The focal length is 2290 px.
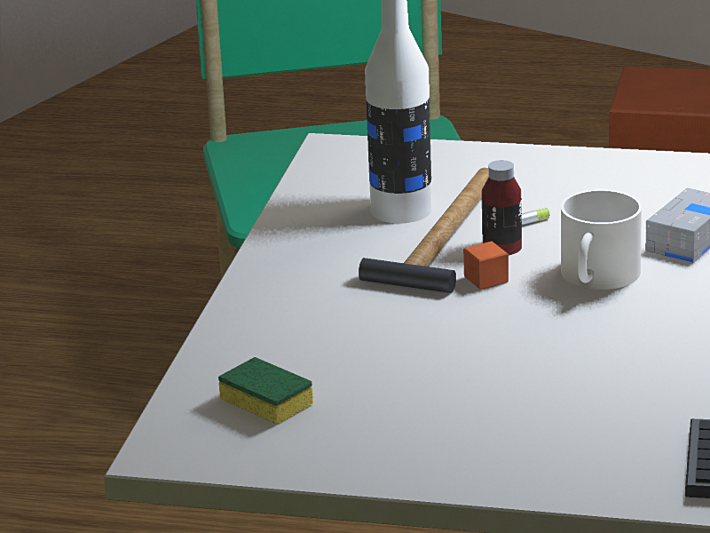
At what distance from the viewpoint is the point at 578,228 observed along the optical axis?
8.467 ft

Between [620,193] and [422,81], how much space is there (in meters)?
0.275

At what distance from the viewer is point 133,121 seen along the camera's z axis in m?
5.268

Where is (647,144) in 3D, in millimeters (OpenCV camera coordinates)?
(525, -219, 4111)

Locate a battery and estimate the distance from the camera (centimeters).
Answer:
(535, 216), 276.0 centimeters

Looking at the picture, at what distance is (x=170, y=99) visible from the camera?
5379 mm

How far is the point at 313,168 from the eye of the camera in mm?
2939

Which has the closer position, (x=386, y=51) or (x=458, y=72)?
(x=386, y=51)

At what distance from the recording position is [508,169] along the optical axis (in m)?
2.653

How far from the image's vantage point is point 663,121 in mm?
4084

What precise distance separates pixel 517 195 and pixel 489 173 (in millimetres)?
42

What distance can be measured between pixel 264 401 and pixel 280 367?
113mm

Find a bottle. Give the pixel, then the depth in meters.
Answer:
(502, 208), 2.663 meters

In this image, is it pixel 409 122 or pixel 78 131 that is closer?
pixel 409 122

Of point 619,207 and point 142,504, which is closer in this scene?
point 619,207

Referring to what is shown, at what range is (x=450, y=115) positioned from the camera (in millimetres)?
5220

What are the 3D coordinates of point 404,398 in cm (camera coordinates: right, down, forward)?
(5.2, 13.8, 240.1)

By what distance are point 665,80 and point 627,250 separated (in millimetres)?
1674

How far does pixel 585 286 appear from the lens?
102.67 inches
